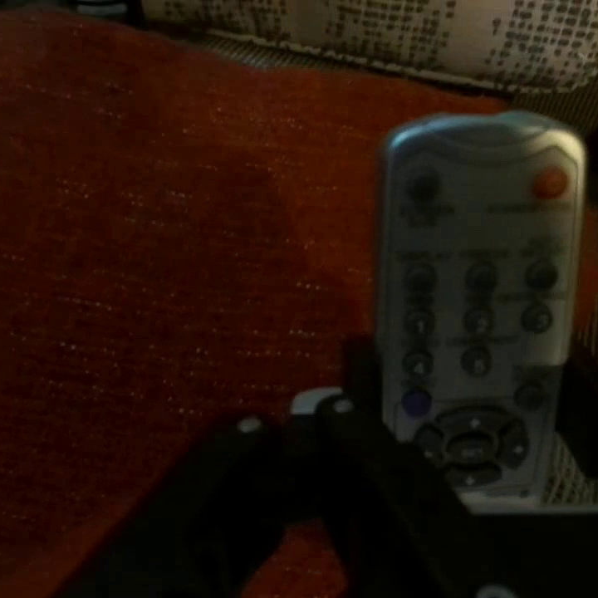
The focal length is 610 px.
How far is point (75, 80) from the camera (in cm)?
33.8
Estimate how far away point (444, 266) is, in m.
0.138
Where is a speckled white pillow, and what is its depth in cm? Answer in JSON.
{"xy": [497, 44], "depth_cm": 42.8}
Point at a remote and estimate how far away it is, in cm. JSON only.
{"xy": [482, 173], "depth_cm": 13.1}
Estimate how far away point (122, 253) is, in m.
0.288
